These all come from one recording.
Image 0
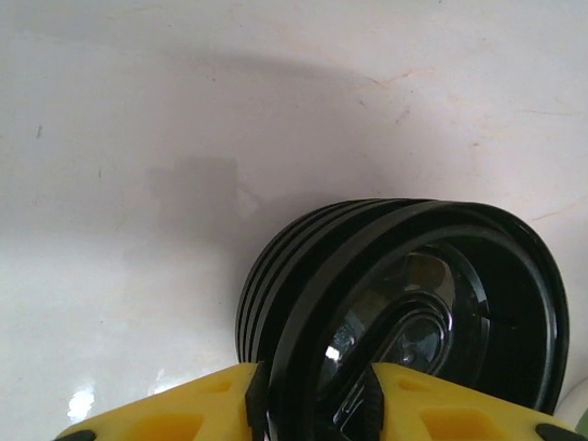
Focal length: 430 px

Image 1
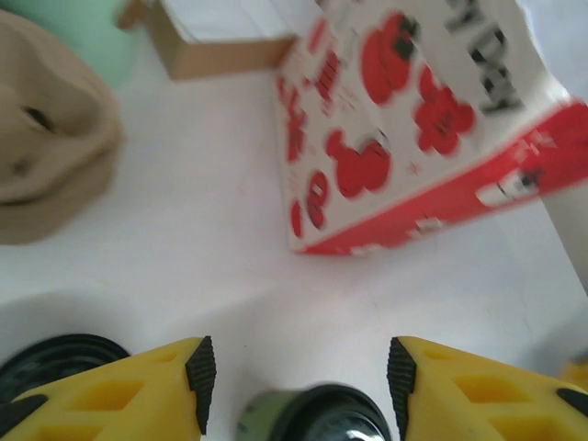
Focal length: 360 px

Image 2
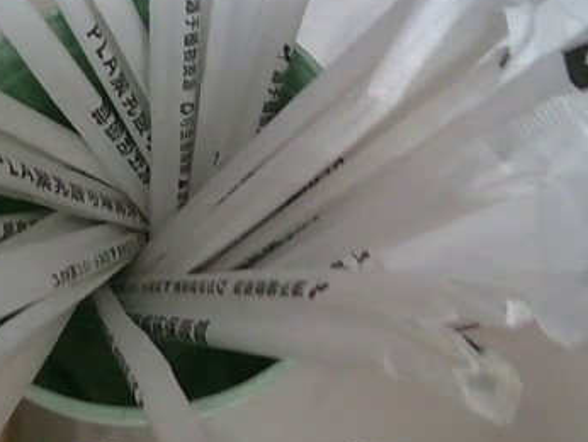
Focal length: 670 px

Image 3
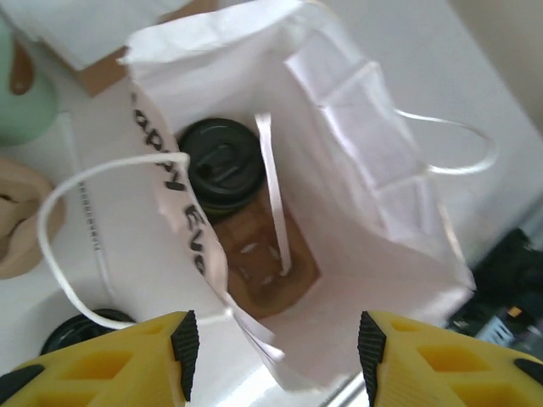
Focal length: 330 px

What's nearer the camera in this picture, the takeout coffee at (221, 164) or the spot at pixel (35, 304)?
Going with the takeout coffee at (221, 164).
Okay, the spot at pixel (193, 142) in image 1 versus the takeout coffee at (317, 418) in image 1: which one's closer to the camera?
The takeout coffee at (317, 418) in image 1.
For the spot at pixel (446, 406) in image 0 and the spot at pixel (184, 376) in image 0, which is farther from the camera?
The spot at pixel (184, 376) in image 0 is the more distant one.
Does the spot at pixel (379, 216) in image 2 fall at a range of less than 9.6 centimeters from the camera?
No.
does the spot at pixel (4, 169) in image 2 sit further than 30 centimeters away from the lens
No.
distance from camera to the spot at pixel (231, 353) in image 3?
The spot at pixel (231, 353) in image 3 sits about 40.0 centimeters away.
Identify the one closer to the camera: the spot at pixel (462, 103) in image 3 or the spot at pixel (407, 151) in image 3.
Pretty sure it's the spot at pixel (407, 151) in image 3.
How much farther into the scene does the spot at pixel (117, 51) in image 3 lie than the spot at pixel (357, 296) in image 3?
Close to 9.4 centimeters.
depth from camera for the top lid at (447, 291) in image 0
I'd estimate 12.7 centimeters.
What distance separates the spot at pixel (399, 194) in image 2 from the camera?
The spot at pixel (399, 194) in image 2 sits about 13.3 centimeters away.
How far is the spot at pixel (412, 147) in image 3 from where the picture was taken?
I'd say 20.1 centimeters.
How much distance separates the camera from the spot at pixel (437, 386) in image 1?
Approximately 6.5 centimeters.
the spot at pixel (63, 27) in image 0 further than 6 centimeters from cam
Yes.
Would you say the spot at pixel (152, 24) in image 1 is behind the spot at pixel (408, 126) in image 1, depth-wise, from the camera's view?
Yes.
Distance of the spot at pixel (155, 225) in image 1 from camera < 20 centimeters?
No.
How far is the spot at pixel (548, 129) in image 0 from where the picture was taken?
Somewhere near 18.4 centimeters.
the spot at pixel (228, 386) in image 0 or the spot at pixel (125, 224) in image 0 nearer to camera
Pretty sure it's the spot at pixel (228, 386) in image 0.
